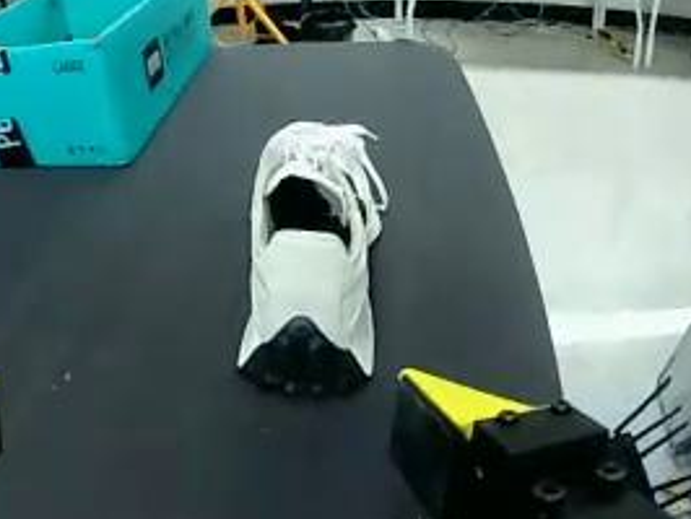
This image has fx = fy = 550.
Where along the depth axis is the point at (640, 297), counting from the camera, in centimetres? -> Estimated at 145.9 cm.
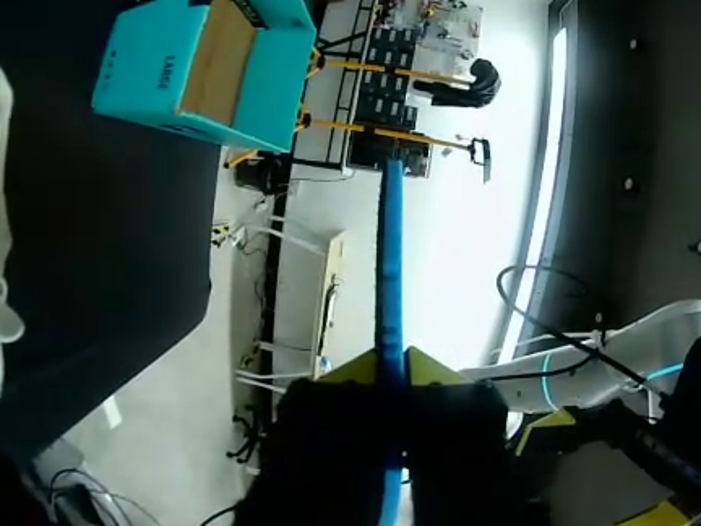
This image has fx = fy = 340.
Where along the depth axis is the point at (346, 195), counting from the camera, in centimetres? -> Estimated at 310.9 cm.
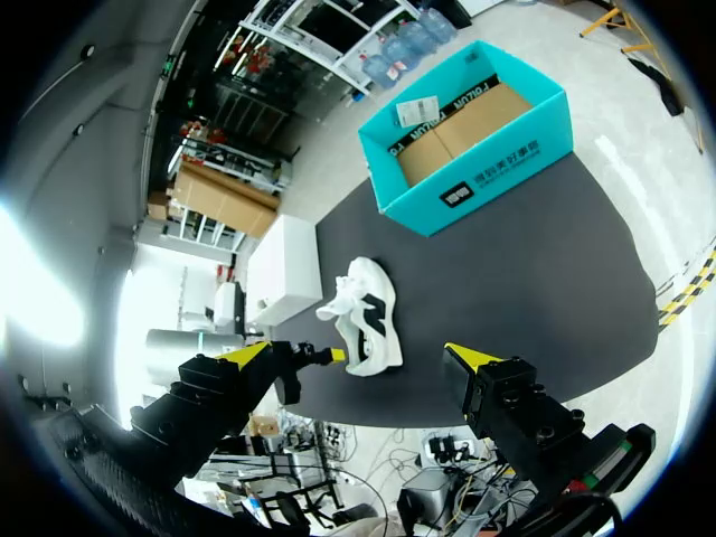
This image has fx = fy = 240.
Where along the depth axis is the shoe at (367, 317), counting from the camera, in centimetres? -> Estimated at 50.2 cm.
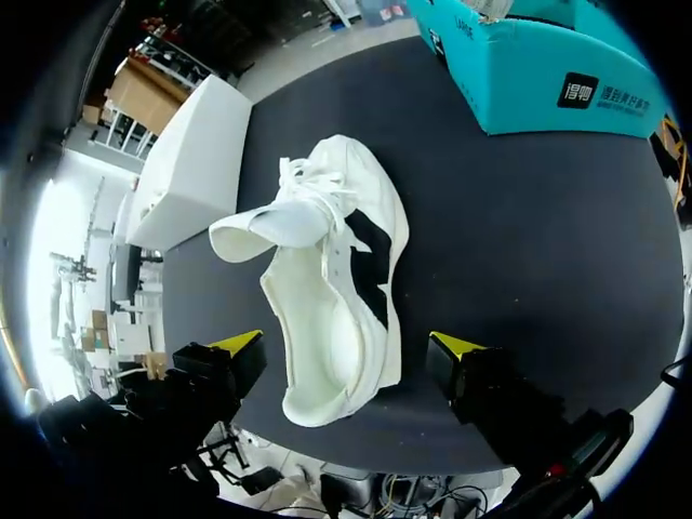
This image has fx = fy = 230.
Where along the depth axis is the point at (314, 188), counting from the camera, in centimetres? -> Estimated at 18.1 cm.
